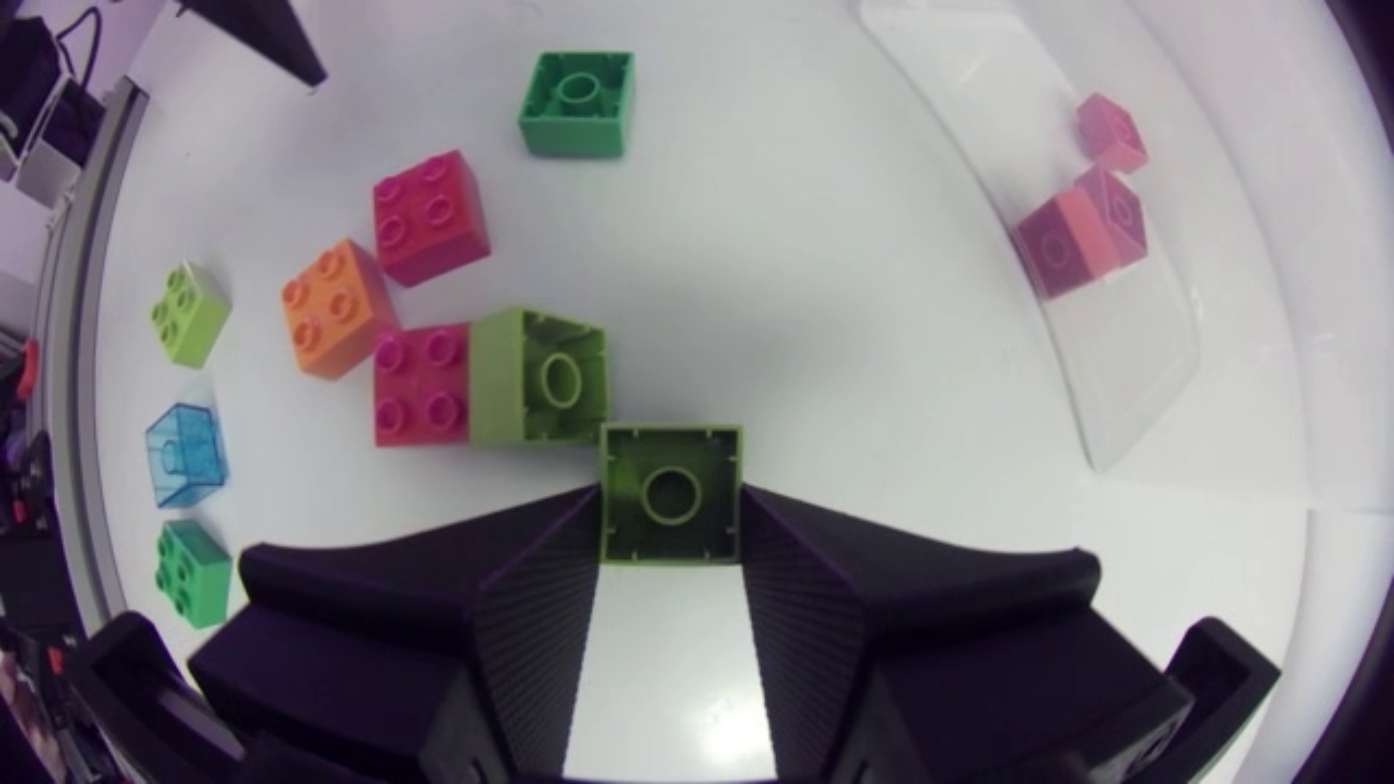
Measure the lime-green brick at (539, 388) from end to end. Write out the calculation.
Real span: about 3.0 cm
Opposite edges: (539, 312), (539, 443)
Span in pixels = 443 - 312 = 131 px
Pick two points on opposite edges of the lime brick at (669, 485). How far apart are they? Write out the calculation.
Real span: about 2.9 cm
Opposite edges: (668, 563), (671, 428)
Span in pixels = sqrt((671 - 668)^2 + (563 - 428)^2) = 135 px
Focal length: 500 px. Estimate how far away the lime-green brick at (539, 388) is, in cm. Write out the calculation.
Depth = focal length * real span / span in pixels = 500 * 3.0 / 131 = 11.5 cm
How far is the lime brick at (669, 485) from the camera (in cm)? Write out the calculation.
Depth = focal length * real span / span in pixels = 500 * 2.9 / 135 = 10.7 cm
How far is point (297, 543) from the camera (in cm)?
12.5
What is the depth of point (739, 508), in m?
0.099
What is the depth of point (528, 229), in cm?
14.7
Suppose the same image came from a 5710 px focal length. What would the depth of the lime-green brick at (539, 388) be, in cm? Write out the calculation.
Depth = focal length * real span / span in pixels = 5710 * 3.0 / 131 = 130.8 cm
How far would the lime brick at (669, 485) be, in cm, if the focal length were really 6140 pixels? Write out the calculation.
Depth = focal length * real span / span in pixels = 6140 * 2.9 / 135 = 131.9 cm
